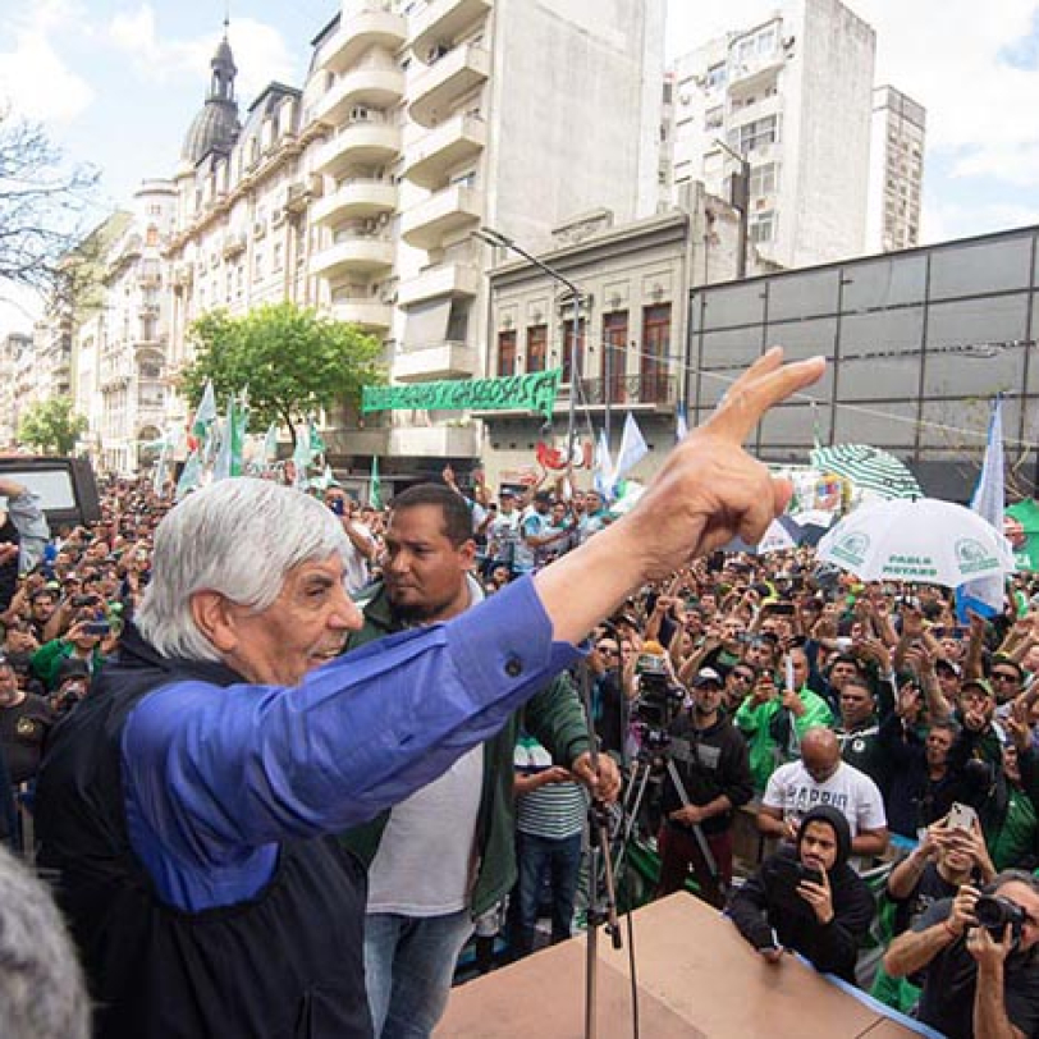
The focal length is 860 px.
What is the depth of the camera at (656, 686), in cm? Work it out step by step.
Edges: (655, 652), (656, 729)
Real size ~ 28.5 cm
Size in pixels = sqrt((656 - 655)**2 + (729 - 652)**2) = 77 px
Distance from the camera = focal length * real size / size in pixels = 860 * 28.5 / 77 = 318.3 cm
